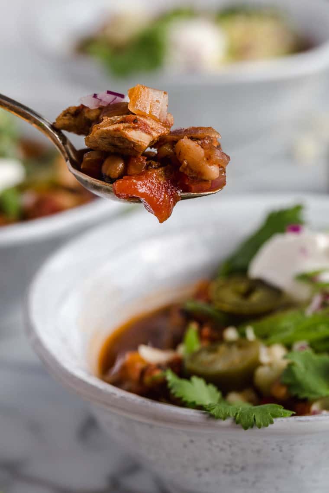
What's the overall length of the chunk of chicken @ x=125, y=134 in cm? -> 2.7
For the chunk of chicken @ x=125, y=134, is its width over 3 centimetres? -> no
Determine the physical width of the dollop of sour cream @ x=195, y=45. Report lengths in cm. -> 3.9
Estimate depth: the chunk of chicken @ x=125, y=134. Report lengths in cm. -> 33.1
